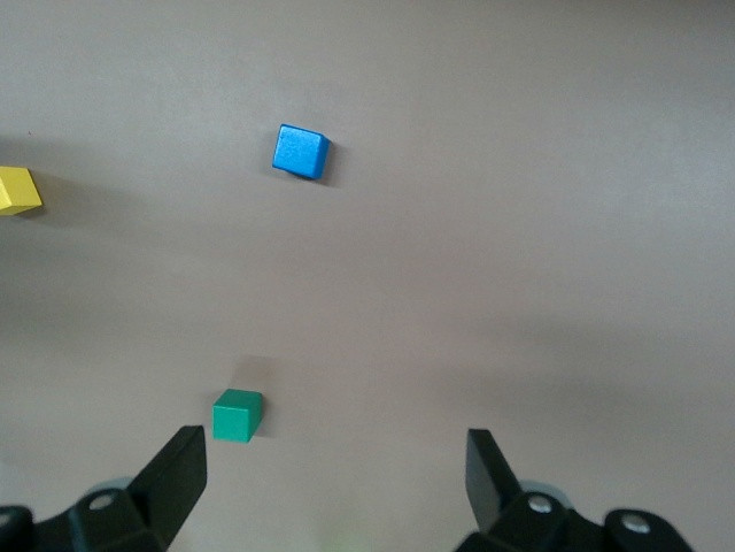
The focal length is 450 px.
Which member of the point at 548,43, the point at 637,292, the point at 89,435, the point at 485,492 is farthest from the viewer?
the point at 89,435

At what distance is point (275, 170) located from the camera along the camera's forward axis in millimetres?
556

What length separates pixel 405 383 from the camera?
0.599m

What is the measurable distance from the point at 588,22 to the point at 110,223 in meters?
0.637

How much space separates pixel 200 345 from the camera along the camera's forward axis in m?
0.609

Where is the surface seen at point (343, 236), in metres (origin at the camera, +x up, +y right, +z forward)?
(0.053, -0.034, 0.567)

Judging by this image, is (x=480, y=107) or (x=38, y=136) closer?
(x=480, y=107)

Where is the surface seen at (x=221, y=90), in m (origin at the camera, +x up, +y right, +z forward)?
(0.230, -0.183, 0.542)

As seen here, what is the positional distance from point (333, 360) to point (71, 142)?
1.449ft

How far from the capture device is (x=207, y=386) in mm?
620

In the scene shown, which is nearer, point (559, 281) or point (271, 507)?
point (559, 281)

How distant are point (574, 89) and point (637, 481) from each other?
52.2 cm

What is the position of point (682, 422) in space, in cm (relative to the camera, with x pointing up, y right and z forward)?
(-19.2, 41.3, 58.3)

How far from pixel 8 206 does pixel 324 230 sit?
0.386 meters

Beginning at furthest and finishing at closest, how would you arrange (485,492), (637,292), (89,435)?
1. (89,435)
2. (637,292)
3. (485,492)

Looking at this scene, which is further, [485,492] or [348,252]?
[348,252]

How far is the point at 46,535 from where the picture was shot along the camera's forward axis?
0.334ft

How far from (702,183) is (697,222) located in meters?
0.046

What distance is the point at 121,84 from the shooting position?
54.8 centimetres

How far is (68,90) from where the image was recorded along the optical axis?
554 mm

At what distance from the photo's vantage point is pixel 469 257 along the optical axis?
1.840ft

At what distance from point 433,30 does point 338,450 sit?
555 millimetres

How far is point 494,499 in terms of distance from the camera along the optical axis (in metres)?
0.117
